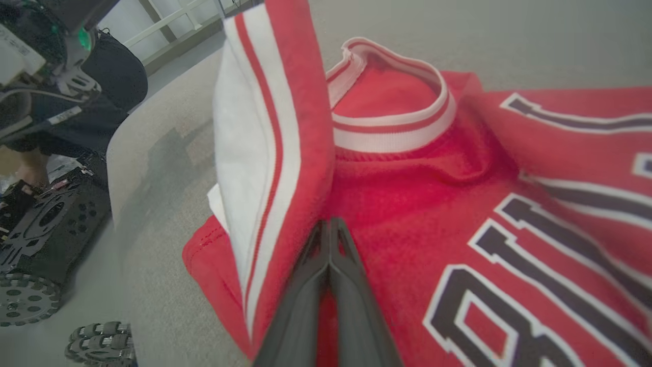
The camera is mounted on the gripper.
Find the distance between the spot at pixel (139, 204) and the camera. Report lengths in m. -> 0.224 metres
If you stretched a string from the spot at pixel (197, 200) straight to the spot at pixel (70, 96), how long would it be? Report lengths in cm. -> 10.8 centimetres
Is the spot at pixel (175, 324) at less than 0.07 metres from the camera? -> no
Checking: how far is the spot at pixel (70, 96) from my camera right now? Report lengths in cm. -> 16.3 centimetres
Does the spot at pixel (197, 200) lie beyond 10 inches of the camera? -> no
